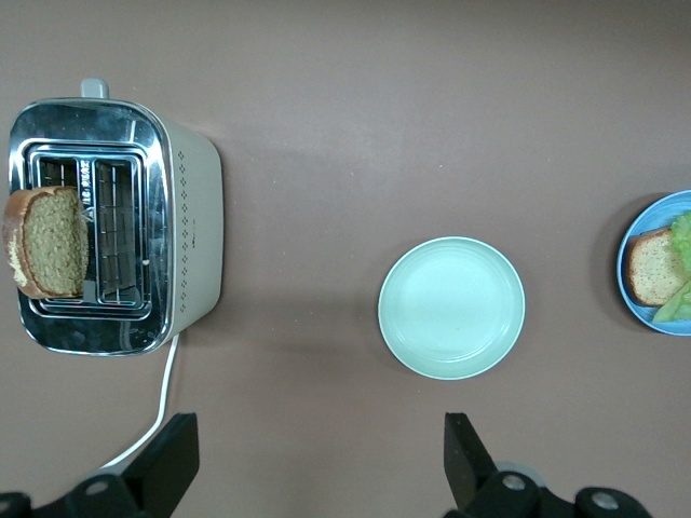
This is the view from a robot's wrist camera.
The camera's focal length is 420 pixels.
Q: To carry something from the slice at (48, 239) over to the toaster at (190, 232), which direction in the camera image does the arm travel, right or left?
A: Right
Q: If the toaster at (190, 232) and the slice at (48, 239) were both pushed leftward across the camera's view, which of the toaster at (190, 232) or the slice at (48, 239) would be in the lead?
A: The slice
